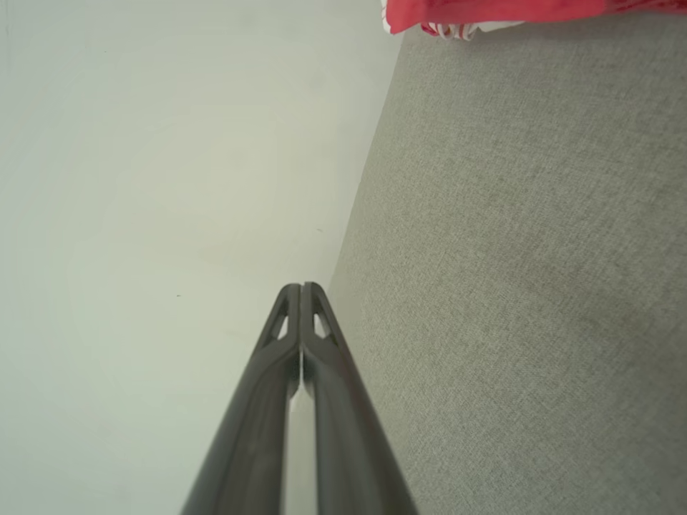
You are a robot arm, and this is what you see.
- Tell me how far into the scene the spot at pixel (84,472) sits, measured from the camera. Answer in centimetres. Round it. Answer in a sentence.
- Seen from the camera, the spot at pixel (84,472) lies at a depth of 77 centimetres.
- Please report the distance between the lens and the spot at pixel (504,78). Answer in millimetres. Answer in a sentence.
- The spot at pixel (504,78) is at a depth of 231 millimetres.
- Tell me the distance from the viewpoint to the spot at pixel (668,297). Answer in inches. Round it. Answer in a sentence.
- The spot at pixel (668,297) appears at a camera distance of 5 inches.
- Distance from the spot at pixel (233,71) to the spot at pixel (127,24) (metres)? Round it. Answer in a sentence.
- A string stretched from the spot at pixel (127,24) to the spot at pixel (233,71) would measure 0.16 metres.
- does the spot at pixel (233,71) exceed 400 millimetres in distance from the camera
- Yes
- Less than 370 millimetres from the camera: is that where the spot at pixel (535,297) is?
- Yes
